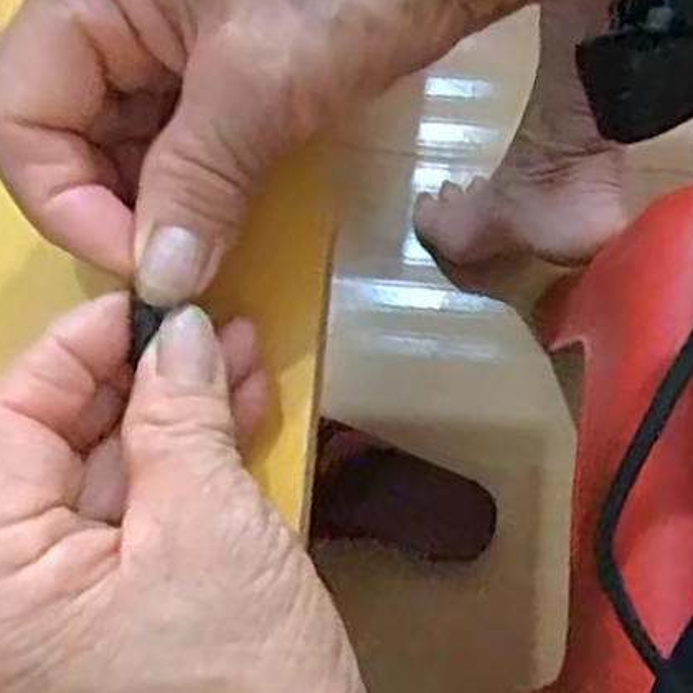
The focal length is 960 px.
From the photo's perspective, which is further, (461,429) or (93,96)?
(461,429)

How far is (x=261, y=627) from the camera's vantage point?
0.605 ft

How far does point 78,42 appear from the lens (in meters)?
0.210

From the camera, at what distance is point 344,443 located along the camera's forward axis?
0.717 meters

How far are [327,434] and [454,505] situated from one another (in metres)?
0.109

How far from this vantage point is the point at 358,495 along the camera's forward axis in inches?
27.85

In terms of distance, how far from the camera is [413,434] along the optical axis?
0.733 metres

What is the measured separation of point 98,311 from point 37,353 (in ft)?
0.058

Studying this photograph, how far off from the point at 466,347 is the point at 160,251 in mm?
560

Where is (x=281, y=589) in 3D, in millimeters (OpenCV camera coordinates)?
(-12, 48, 190)

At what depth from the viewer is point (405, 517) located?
70.9 centimetres

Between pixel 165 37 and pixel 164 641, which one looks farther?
pixel 165 37

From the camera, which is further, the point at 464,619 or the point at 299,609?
the point at 464,619

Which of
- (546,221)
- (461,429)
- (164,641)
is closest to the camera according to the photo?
(164,641)

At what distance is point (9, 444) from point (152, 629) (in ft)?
0.152

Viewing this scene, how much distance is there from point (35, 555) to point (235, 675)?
0.143 feet

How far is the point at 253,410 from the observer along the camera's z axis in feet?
0.796

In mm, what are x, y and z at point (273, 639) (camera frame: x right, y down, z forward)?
(-14, 56, 184)

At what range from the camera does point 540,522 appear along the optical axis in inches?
28.37

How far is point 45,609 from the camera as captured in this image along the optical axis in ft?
0.597

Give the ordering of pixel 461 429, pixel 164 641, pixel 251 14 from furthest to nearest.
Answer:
pixel 461 429 → pixel 251 14 → pixel 164 641

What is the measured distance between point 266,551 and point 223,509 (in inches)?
0.48

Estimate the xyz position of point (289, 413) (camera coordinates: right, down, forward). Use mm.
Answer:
(-14, 18, 256)
